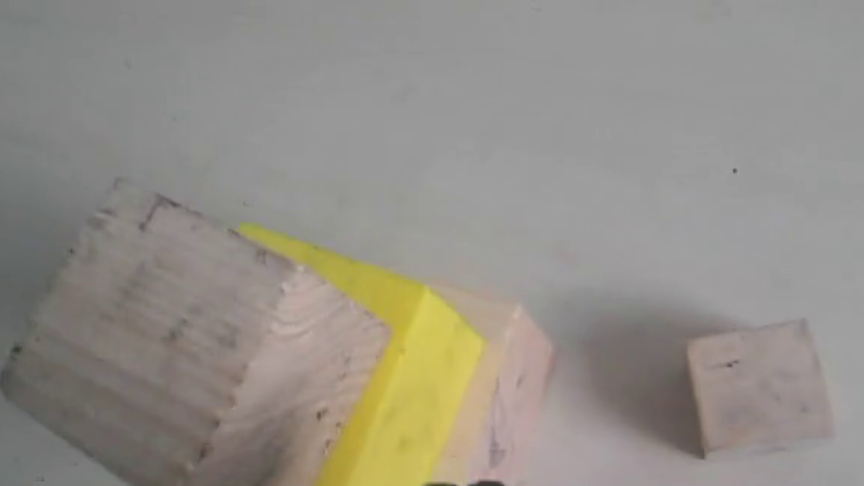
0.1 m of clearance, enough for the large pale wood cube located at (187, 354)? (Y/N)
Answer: Y
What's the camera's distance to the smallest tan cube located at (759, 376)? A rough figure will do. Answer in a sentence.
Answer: It's about 0.25 m away.
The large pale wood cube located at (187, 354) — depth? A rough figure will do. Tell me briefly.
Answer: Looks like 0.13 m.
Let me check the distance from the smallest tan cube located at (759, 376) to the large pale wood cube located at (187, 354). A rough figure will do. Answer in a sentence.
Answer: They're about 0.19 m apart.
